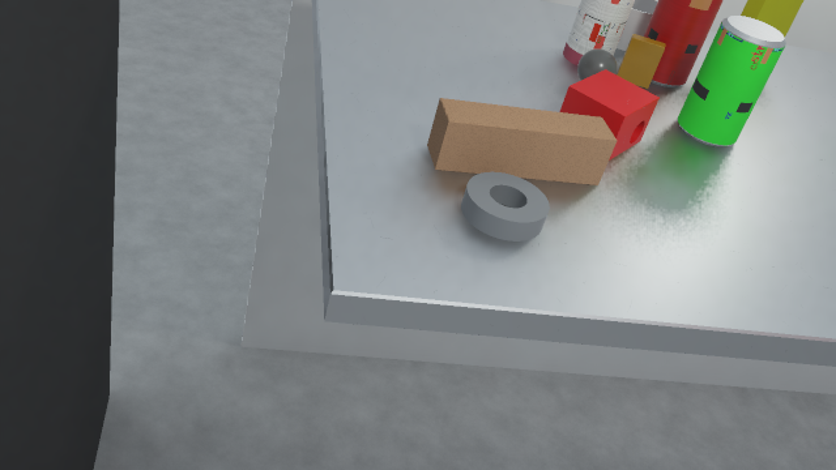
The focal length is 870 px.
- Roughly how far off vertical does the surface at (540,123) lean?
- 90 degrees
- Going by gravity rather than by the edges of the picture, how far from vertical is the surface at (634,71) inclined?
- 0 degrees
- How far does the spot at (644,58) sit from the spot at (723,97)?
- 0.126 metres
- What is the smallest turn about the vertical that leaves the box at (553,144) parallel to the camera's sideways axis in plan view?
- 10 degrees
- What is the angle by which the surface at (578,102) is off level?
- 90 degrees
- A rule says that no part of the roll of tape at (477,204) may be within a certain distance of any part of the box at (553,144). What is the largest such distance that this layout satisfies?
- 0.023 metres
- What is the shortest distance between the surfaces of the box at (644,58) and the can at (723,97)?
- 0.060 metres
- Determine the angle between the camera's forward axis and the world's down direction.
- 54 degrees
